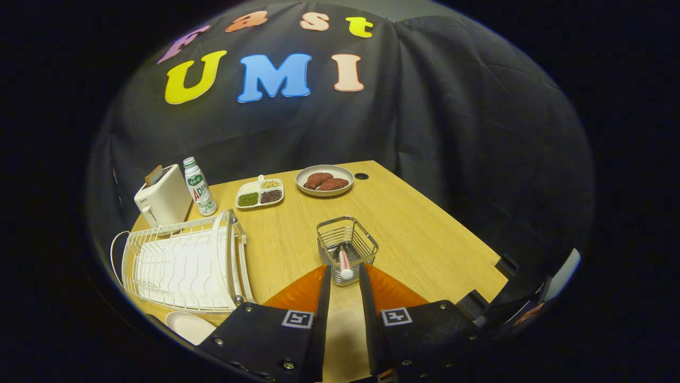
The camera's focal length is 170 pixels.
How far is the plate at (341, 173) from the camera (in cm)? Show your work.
Real size: about 19.7 cm
Edges: (296, 180), (353, 180)
Size in pixels = 353 - 296 = 57 px
Distance = focal length * real size / size in pixels = 170 * 19.7 / 57 = 58.8 cm
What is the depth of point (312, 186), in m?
0.548
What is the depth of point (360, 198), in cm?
52.4
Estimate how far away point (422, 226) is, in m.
0.407
